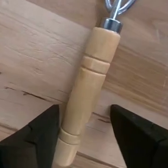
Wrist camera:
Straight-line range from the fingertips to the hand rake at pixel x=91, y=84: 25 mm.
